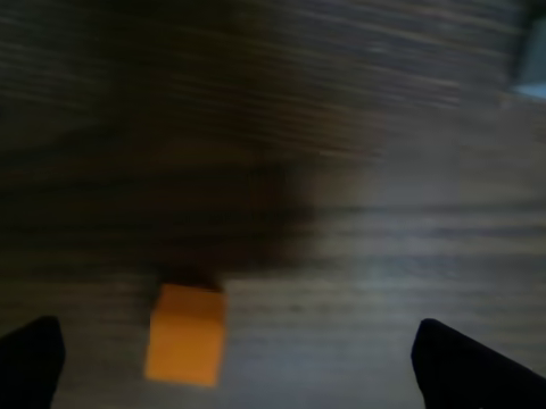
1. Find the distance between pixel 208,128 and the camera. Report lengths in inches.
5.5 inches.
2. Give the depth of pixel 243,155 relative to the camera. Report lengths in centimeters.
14.2 centimeters.
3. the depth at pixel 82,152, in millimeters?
133 millimeters.
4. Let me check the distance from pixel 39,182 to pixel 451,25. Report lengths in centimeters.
16.7 centimeters.
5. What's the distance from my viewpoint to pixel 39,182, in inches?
5.2 inches.
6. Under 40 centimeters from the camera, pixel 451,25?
Yes.
